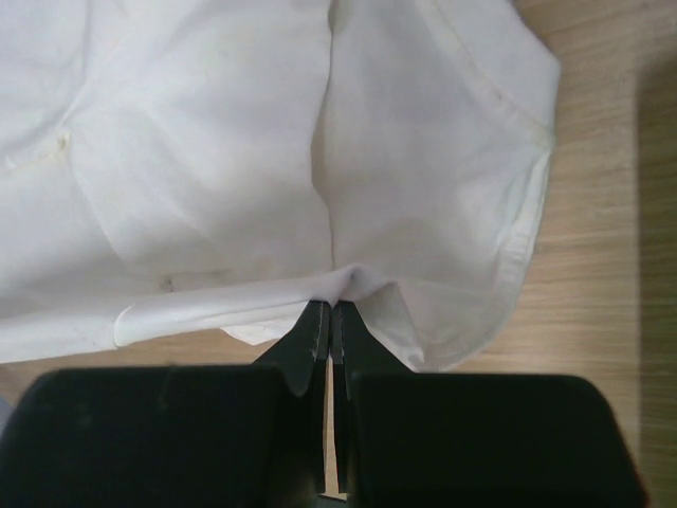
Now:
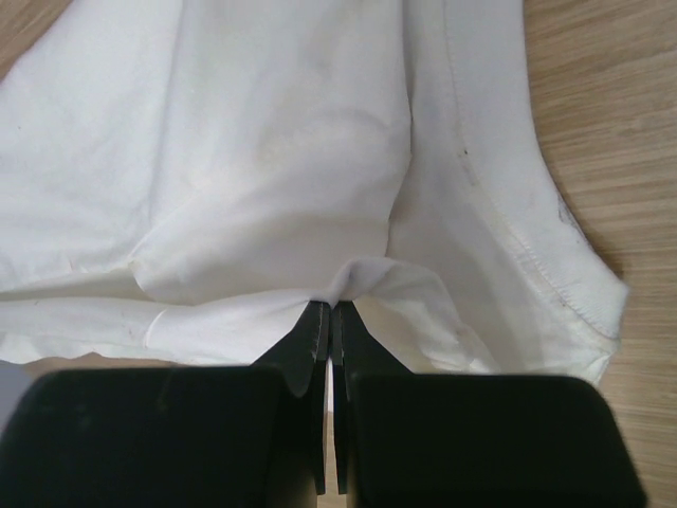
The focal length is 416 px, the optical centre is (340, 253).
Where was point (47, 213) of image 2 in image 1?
out of view
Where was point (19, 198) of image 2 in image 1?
out of view
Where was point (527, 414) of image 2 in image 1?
on the gripper
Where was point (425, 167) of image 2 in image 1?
out of view
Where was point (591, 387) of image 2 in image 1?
on the gripper
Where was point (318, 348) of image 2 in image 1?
on the gripper
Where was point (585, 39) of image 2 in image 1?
out of view
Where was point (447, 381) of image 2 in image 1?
on the gripper
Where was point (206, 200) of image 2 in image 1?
[143, 37]
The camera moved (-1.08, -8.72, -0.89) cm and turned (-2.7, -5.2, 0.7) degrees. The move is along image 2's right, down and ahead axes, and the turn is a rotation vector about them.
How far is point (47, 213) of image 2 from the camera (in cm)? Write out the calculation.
Same point in image 1: out of view, so can't triangulate
Estimated depth: about 29.5 cm
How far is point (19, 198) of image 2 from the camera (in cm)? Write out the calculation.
Same point in image 1: out of view, so can't triangulate
Estimated depth: about 29.9 cm
